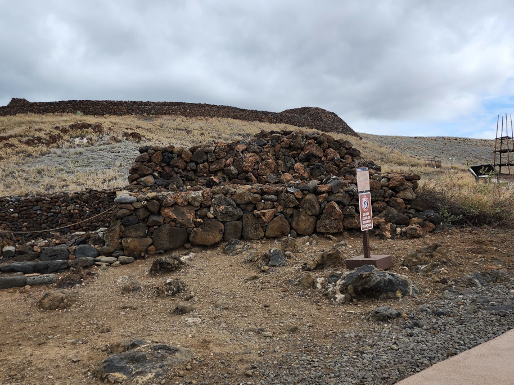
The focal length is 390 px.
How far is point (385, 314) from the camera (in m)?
4.355
